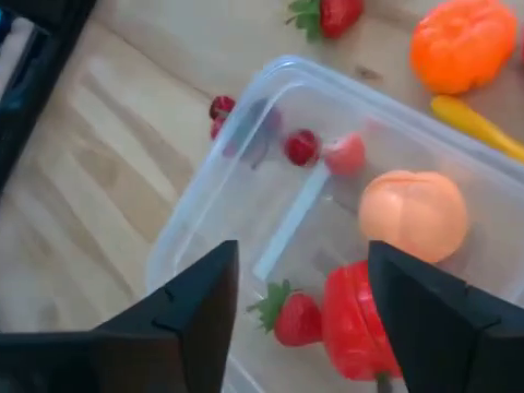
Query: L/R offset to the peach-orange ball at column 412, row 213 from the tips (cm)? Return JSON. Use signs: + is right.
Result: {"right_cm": 5.3}
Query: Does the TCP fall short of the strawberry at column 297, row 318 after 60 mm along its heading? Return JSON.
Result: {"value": true}
